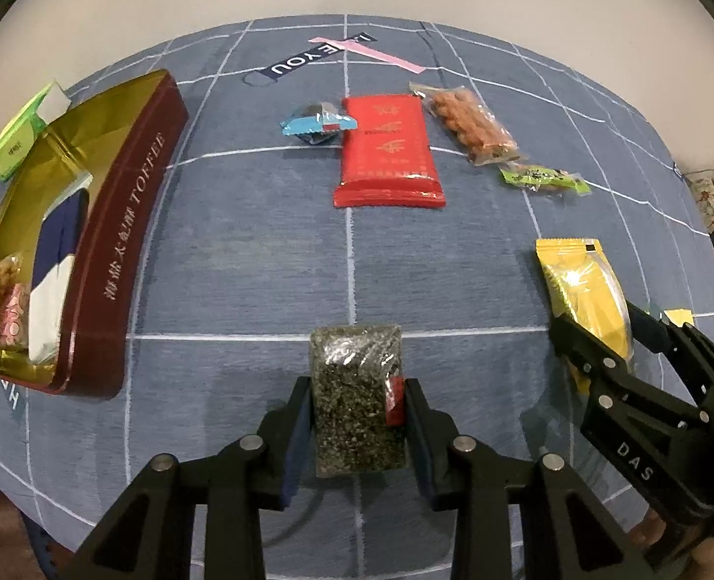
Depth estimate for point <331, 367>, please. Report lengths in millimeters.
107

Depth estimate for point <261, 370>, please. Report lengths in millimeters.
135

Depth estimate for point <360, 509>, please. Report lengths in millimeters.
113

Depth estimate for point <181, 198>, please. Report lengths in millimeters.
166

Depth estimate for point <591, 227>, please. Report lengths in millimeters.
181

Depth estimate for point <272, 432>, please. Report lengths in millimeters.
78

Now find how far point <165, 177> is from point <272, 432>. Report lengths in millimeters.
191

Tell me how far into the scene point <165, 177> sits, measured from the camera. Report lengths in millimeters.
173

